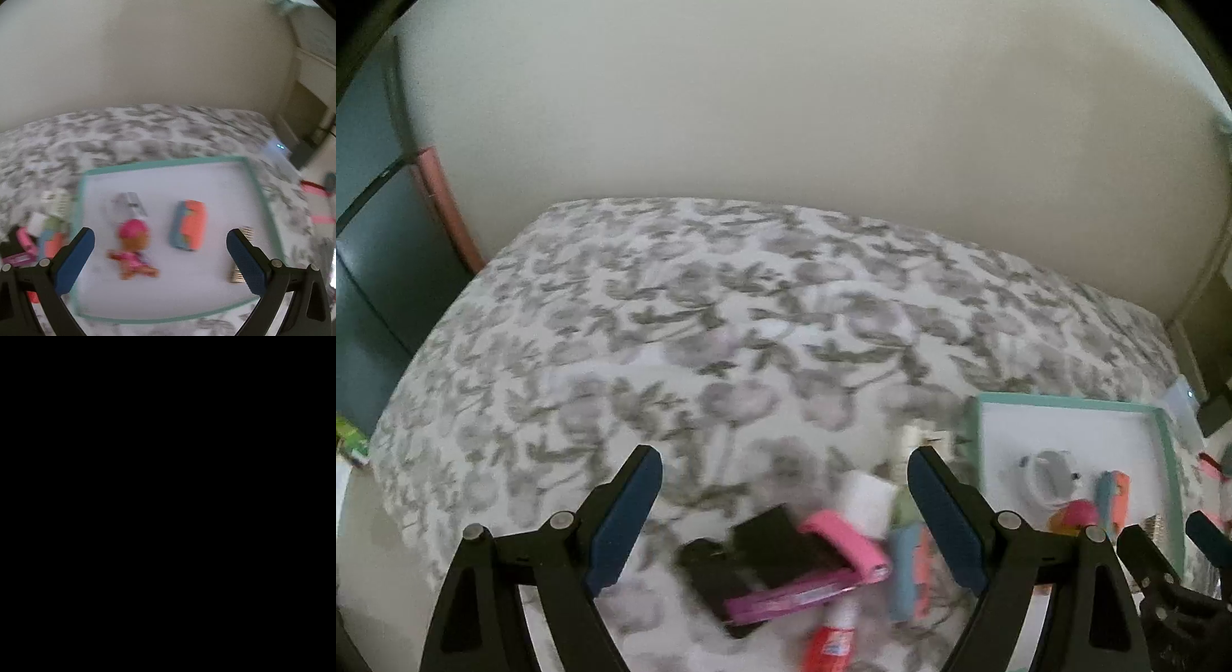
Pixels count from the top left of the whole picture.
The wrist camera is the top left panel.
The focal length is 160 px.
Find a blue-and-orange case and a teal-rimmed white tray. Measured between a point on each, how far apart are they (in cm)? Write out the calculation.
Blue-and-orange case: pixel (189, 225), depth ≈ 20.6 cm
Teal-rimmed white tray: pixel (161, 164), depth ≈ 26.7 cm
Difference across the image ≈ 9.4 cm
Depth difference = 26.7 − 20.6 = 6.1 cm
Distance = √(difference across the image² + depth difference²) = √(9.4² + 6.1²) = 11.2 cm
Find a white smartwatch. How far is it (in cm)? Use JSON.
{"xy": [130, 204], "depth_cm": 21.4}
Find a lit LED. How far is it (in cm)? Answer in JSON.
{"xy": [278, 145], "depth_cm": 28.4}
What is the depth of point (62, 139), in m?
0.371
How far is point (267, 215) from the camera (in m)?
0.208
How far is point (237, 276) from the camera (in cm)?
16.6
